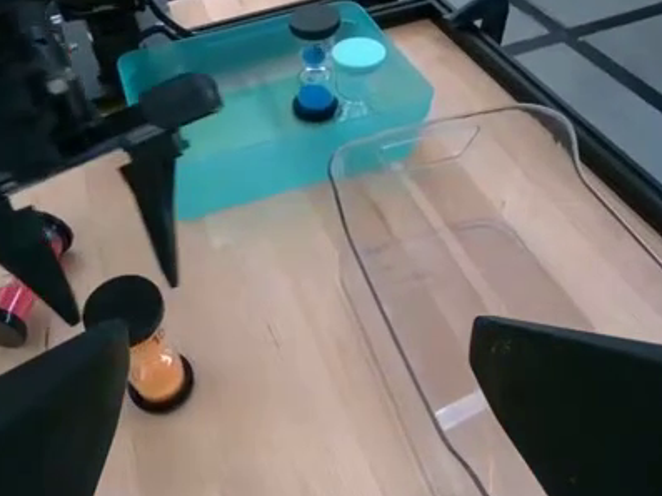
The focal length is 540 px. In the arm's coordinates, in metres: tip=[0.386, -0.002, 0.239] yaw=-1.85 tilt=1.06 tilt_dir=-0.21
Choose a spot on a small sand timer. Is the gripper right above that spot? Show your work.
Small sand timer: pixel (155, 354)
Where the gripper would land: below the image
Offset right in the image ≈ -0.096 m
Offset up in the image ≈ 0.111 m
Image right, in the arm's axes = (cos(yaw), sin(yaw)) = (cos(-1.85), sin(-1.85)) = (-0.276, -0.961)
Image up, in the arm's axes = (-sin(yaw), cos(yaw)) = (0.961, -0.276)
Move = offset right × image right + offset up × image up = -0.096 × (-0.276, -0.961) + 0.111 × (0.961, -0.276) = (0.133, 0.062) m
Target = tip + move = (0.386, -0.002) + (0.133, 0.062) = (0.519, 0.060) m
Distance to move = √(0.133² + 0.062²) = 0.147 m
Lined up (within 0.02 m)? 0.147 ≥ 0.02, so no
